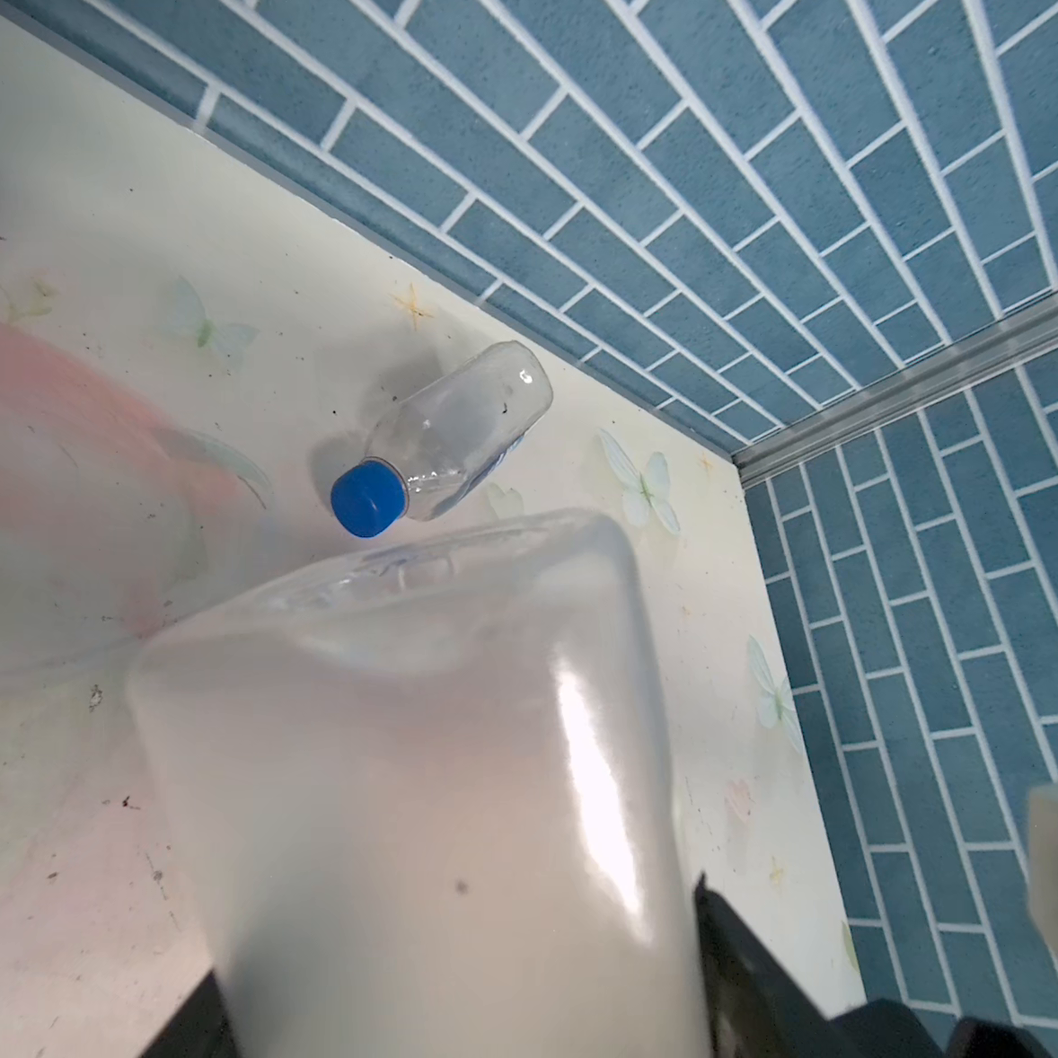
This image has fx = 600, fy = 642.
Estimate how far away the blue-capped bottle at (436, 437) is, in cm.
28.9
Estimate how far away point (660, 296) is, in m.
0.51
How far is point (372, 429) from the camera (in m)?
0.35
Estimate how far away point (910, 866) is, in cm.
58.4
